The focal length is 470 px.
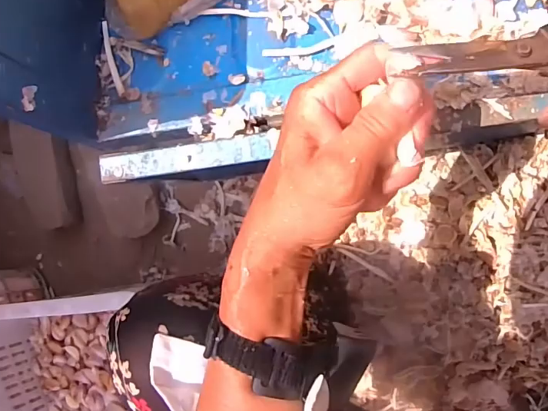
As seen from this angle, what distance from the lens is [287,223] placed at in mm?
242

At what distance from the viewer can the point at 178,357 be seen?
298 millimetres

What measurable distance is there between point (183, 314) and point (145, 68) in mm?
188

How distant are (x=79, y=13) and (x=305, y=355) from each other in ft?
0.977

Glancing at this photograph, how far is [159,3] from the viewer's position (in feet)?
1.090

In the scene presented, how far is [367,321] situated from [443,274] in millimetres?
147

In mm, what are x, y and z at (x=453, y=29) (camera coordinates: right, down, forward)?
(118, -117, 284)

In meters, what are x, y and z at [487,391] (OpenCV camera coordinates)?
(0.275, 0.279, 0.588)

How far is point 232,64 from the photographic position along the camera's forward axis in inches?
13.56

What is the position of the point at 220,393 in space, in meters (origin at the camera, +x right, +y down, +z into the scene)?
(-0.037, 0.110, 0.263)

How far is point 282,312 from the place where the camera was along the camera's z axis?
0.858ft

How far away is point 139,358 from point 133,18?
0.242m

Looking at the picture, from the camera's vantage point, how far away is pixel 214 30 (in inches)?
13.77

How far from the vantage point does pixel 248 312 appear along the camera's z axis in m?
0.256

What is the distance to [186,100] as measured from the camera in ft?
1.142

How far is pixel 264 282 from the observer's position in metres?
0.254

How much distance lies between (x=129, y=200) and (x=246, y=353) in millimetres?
516
